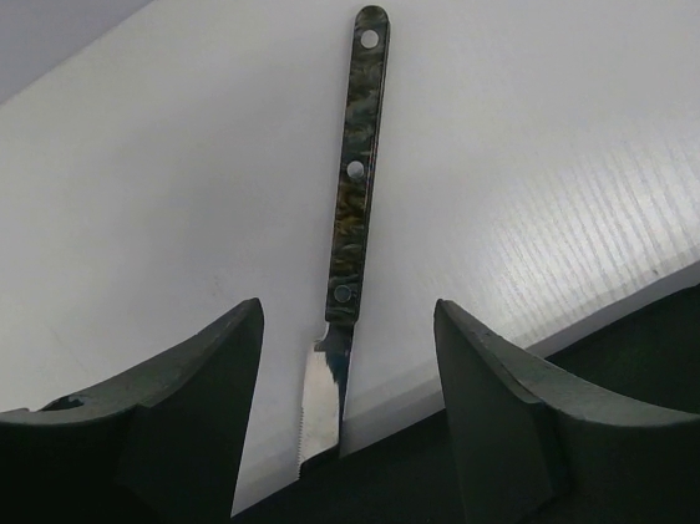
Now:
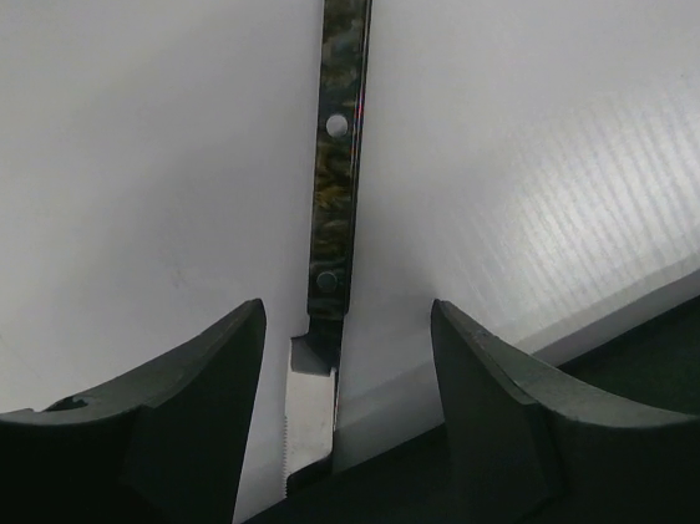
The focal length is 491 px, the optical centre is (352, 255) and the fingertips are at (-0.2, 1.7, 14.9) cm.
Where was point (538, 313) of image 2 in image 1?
[512, 324]
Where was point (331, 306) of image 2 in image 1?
[345, 314]
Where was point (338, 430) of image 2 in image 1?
[345, 420]
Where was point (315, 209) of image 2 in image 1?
[335, 233]
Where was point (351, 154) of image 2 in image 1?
[366, 192]
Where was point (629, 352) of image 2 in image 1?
[583, 355]
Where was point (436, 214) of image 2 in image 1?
[431, 242]
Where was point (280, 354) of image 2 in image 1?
[299, 354]
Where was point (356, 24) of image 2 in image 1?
[373, 93]
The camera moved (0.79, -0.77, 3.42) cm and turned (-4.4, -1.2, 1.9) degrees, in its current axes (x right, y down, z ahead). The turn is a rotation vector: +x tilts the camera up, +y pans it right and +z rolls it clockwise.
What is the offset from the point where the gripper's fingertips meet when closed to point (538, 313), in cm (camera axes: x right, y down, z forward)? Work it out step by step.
In image 1: (512, 324)
Lens distortion: small
With the camera's turn undone = (512, 324) rotated by (4.4, 1.2, -1.9) degrees = (524, 281)
Shift in y = 281 - 313 = -32 px
Pixels from centre = 281 - 255 = 26 px
Depth = (focal length × move down - pixels from centre × move ahead) / shift = (491 × (-0.77) - 26 × 3.42) / (-32) = (-378.07 - 88.92) / (-32) = -466.99 / (-32) = 14.6 cm
Right of the camera = (x - centre x) × depth / focal length = (538 - 352) × 14.6 / 491 = 5.5 cm
Down from the camera = (y - centre y) × depth / focal length = (313 - 255) × 14.6 / 491 = 1.7 cm
Offset = (right, down, depth) - fingertips = (5.5, 1.7, 14.6) - (-0.2, 1.7, 14.9) = (5.7, 0.0, -0.3) cm
Would closing now pinch that exact spot? no
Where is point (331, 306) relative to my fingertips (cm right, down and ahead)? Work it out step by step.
In image 1: (345, 314)
Lens distortion: small
With the camera's turn undone = (345, 314) rotated by (4.4, 1.2, -1.9) degrees = (357, 276)
Shift in y = 276 - 306 = -30 px
Pixels from centre = 276 - 255 = 21 px
Depth = (focal length × move down - pixels from centre × move ahead) / shift = (491 × (-0.77) - 21 × 3.42) / (-30) = (-378.07 - 71.82) / (-30) = -449.89 / (-30) = 15.0 cm
Right of the camera = (x - centre x) × depth / focal length = (331 - 352) × 15.0 / 491 = -0.6 cm
Down from the camera = (y - centre y) × depth / focal length = (306 - 255) × 15.0 / 491 = 1.6 cm
Offset = (right, down, depth) - fingertips = (-0.6, 1.6, 15.0) - (-0.2, 1.7, 14.9) = (-0.4, -0.1, 0.1) cm
Would closing now pinch that exact spot? yes
